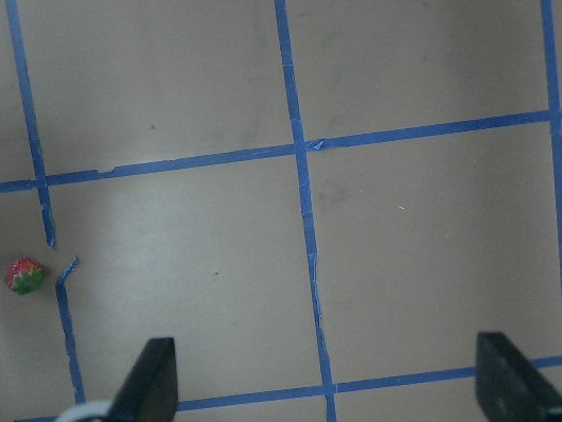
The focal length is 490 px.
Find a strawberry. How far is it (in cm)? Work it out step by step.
Position in the image: (25, 274)
Opposite edges: (13, 264), (36, 287)
Size in the image = √((36 − 13)² + (287 − 264)²) = 33 px
True size ≈ 2.9 cm
Distance from the camera = focal length × true size / size in the image = 490 × 2.9 / 33 = 43.1 cm
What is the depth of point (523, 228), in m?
0.46
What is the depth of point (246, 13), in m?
0.44
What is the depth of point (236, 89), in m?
0.45
